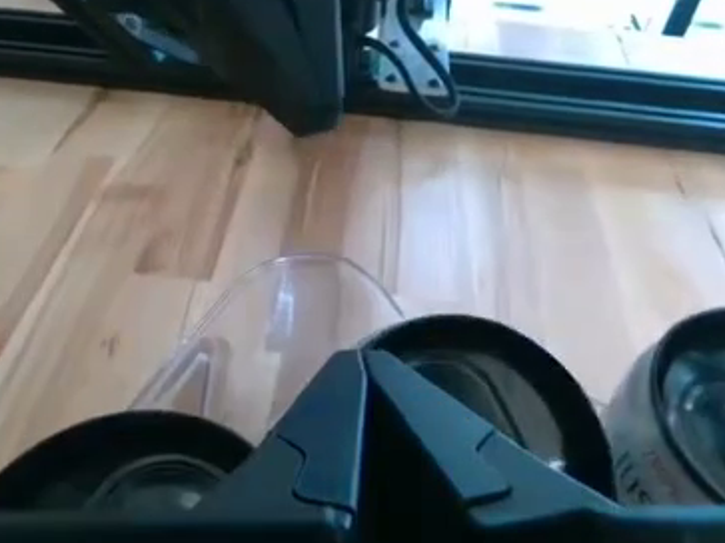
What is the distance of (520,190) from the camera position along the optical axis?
0.426m

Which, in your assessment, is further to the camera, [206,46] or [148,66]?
[148,66]

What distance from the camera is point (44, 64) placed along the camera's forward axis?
45.8 cm

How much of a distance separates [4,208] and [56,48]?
16.5 centimetres

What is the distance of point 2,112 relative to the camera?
1.415 feet

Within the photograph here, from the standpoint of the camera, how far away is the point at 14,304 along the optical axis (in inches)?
12.53

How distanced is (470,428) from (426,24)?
500 millimetres

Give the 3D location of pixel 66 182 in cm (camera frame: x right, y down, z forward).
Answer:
(-18.4, -5.5, 38.8)

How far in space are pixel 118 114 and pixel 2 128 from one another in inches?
3.05

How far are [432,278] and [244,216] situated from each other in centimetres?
11.6

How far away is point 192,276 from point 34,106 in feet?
0.685

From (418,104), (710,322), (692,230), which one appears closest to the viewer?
(710,322)

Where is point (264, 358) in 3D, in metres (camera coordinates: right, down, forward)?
(-0.048, 0.042, 0.312)

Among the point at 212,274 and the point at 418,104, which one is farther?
the point at 418,104

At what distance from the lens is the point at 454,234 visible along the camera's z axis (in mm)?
390

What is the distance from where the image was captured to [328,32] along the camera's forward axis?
0.130m

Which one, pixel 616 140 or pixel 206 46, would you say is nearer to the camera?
pixel 206 46

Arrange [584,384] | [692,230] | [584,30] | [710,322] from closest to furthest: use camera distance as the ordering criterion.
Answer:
[710,322], [584,384], [692,230], [584,30]

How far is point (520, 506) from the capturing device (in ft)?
0.198

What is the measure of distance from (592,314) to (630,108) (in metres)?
0.201

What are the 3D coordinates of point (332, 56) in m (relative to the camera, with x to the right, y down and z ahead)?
(-0.006, -0.043, 0.128)

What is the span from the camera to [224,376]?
0.303 m

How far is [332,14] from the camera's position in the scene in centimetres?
13.1
